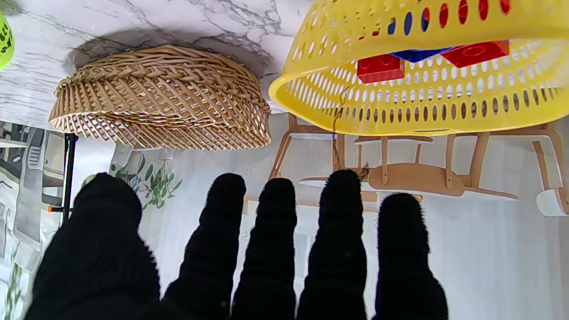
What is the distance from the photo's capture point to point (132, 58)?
0.28 meters

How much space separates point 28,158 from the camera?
1.53 metres

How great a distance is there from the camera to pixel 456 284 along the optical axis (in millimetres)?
582

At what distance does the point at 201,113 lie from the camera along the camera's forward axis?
0.27m

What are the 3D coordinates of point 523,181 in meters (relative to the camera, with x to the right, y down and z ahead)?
(0.452, 0.041, 0.619)

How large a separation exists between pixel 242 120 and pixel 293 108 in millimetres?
83

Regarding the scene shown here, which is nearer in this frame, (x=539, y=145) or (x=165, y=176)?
(x=539, y=145)

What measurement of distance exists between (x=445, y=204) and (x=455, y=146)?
0.12m

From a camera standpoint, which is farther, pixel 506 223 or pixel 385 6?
pixel 506 223

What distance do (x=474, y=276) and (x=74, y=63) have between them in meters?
0.72

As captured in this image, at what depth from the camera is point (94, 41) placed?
285mm

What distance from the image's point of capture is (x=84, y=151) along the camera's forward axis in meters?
1.19

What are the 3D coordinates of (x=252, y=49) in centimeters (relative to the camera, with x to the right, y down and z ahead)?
(-3.1, -10.5, 28.8)

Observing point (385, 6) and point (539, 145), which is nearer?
point (385, 6)

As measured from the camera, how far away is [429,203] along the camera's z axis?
2.062 feet

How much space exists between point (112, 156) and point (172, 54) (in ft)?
3.31

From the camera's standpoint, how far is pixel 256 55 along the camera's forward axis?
298 mm
